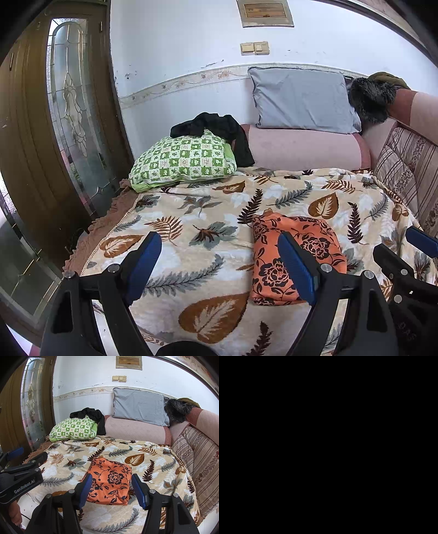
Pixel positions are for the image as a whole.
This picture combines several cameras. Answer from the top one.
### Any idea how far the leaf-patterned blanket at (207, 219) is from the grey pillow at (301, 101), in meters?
0.758

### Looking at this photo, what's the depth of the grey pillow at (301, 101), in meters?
0.732

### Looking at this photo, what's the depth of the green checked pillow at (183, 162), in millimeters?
710

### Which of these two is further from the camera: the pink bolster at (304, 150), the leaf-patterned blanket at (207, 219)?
pink bolster

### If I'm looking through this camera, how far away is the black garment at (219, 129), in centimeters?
81.5

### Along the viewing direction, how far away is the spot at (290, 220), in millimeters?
448

